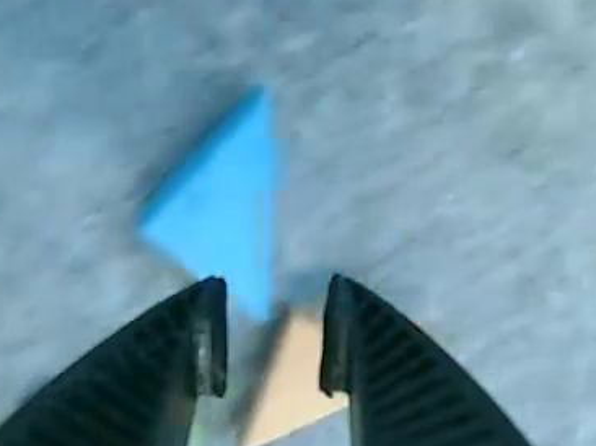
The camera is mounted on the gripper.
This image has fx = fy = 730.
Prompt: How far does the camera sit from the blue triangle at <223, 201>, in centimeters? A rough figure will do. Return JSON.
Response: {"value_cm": 14}

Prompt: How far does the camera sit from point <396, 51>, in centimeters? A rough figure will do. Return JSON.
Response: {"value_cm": 15}

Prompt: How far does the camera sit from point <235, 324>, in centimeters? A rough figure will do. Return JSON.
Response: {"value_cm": 16}

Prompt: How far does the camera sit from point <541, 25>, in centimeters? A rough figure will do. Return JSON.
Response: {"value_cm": 15}

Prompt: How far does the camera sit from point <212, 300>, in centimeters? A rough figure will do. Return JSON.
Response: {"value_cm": 12}

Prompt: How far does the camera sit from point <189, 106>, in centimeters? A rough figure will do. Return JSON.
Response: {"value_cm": 14}

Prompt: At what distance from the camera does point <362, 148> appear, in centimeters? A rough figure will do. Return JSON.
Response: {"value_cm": 15}

